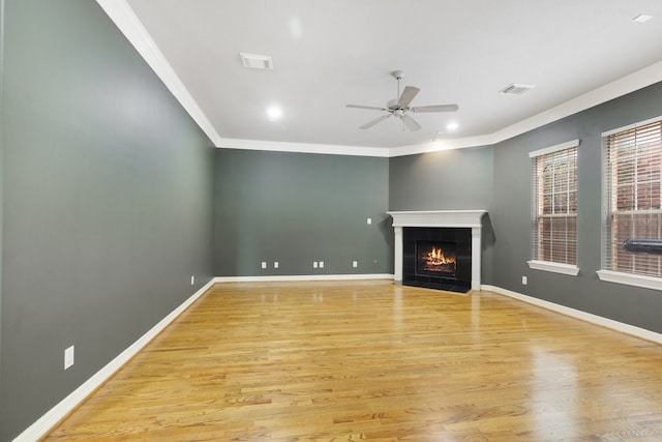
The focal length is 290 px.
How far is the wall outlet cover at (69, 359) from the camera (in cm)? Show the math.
Endpoints: (69, 346), (68, 368)
Actual span ≈ 13.2 cm
Span in pixels = √((69 − 68)² + (368 − 346)²) = 22 px
Distance from the camera = focal length × actual span ÷ span in pixels = 290 × 13.2 ÷ 22 = 174.0 cm
